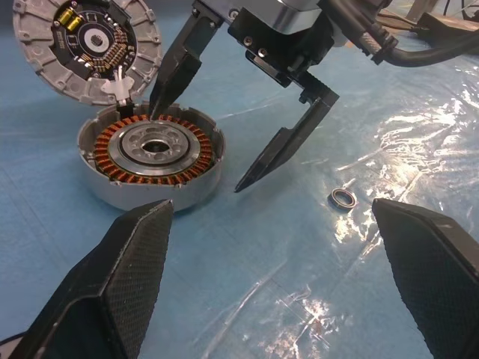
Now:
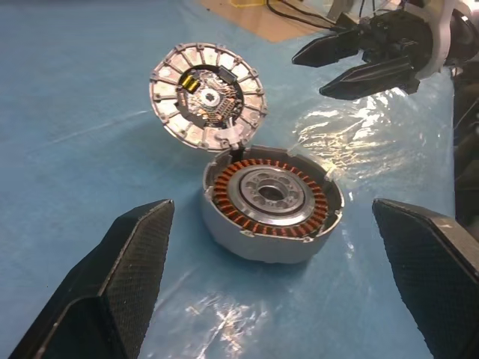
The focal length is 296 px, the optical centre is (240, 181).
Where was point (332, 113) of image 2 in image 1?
[416, 118]
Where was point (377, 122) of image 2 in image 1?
[468, 128]
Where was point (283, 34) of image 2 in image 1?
hidden
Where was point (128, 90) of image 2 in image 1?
[214, 95]
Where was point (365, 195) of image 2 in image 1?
[457, 206]
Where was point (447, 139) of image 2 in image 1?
out of view
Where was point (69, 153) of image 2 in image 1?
hidden
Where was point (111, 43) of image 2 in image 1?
hidden
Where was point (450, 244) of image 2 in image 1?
on the gripper
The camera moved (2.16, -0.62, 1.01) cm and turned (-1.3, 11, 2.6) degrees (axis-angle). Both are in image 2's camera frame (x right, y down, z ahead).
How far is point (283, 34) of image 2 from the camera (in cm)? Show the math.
Match in image 1: hidden, so can't triangulate
Estimated depth ≈ 61.0 cm
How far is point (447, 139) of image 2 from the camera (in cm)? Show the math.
Match in image 1: out of view, so can't triangulate
Estimated depth ≈ 45.7 cm
